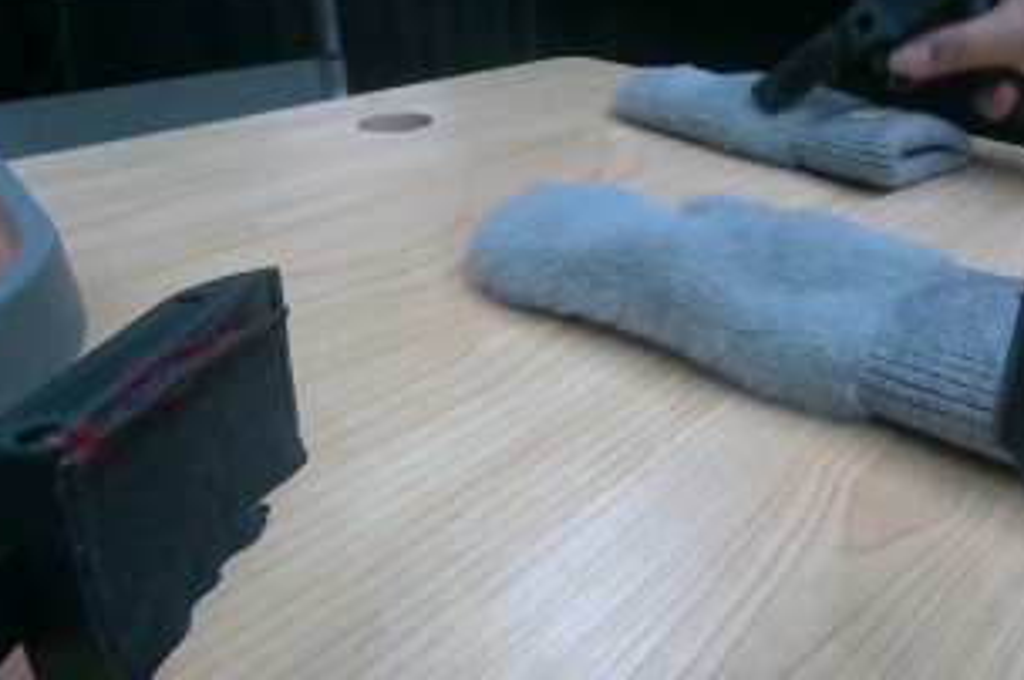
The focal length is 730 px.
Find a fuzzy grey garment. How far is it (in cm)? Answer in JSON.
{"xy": [850, 139], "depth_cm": 37.5}
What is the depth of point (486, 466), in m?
0.192
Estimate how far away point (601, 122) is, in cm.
48.4
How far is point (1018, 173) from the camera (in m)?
0.403
